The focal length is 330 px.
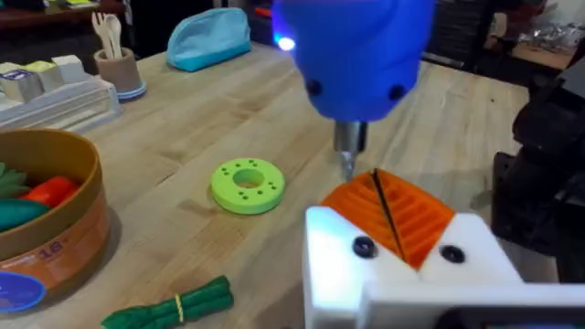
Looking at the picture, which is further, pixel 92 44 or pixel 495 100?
pixel 92 44

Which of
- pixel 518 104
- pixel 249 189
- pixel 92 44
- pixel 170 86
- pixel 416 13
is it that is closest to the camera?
pixel 416 13

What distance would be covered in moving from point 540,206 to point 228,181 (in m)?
0.387

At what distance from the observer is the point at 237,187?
1.277ft

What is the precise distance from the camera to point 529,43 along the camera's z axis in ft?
4.933

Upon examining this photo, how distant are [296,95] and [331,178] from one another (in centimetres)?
24.9

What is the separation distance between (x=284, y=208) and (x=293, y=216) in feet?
0.051

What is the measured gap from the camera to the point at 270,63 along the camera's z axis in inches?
30.00

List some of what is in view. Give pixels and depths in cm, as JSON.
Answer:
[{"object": "bucket", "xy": [63, 242], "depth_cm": 25.1}, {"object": "lime-green disc", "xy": [247, 185], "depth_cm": 41.7}, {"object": "screwdriver", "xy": [352, 55], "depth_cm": 8.8}, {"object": "beige cup", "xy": [115, 67], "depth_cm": 52.2}, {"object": "blue pouch", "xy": [210, 38], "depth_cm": 69.7}, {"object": "green vegetable", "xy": [178, 304], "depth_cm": 26.6}]

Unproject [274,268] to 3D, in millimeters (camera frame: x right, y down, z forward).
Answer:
(-15, 100, 331)

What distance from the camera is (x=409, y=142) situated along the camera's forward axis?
550mm

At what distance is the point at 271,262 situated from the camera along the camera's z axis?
1.099 ft

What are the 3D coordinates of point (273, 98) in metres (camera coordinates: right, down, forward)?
(-0.030, -0.131, 0.626)

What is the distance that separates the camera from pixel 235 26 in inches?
29.19

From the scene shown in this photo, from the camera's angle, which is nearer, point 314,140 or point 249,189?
point 249,189

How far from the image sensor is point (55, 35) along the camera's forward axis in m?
1.465

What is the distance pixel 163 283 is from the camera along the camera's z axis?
30.4cm

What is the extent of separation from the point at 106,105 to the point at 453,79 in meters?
0.748
